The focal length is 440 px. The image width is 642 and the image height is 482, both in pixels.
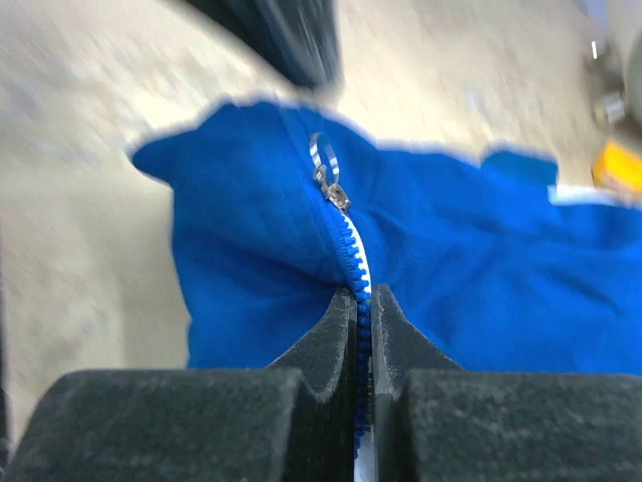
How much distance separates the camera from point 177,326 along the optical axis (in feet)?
0.713

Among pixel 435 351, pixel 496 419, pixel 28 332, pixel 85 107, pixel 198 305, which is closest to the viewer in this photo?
pixel 496 419

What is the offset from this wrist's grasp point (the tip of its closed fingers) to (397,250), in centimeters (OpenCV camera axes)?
(1.8, -1.4, 3.8)

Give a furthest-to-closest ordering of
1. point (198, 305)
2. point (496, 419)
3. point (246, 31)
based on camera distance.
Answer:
point (198, 305), point (246, 31), point (496, 419)

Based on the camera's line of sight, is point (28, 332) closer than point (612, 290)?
No

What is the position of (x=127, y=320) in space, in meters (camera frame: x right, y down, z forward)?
(-0.090, 0.038, 0.215)

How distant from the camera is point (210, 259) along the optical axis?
173mm

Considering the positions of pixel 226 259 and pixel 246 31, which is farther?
pixel 226 259

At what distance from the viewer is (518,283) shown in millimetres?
181

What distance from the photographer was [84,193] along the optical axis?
0.251 meters

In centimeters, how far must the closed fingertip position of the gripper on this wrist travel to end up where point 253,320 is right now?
4.1

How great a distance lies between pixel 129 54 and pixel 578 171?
0.371m

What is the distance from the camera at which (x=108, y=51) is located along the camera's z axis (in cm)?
32.3

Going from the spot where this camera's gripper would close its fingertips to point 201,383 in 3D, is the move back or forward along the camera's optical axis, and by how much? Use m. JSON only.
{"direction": "back", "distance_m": 0.113}

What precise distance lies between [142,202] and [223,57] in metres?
0.152

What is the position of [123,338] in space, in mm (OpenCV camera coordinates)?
(-90, 45, 210)

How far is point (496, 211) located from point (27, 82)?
29.2 cm

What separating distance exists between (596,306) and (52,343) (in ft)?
0.775

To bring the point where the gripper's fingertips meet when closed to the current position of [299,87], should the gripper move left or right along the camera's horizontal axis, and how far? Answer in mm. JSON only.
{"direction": "left", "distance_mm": 23}

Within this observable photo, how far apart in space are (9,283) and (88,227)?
43 mm

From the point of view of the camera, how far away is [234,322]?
0.161 metres

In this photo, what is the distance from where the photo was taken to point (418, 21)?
1.488 ft

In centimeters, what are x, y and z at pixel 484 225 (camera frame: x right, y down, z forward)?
(7.9, -0.8, 20.3)

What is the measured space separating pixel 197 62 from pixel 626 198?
1.202 ft

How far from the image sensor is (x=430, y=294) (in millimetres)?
181

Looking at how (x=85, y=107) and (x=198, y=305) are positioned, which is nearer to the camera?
(x=198, y=305)

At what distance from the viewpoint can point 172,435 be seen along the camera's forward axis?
0.033 metres
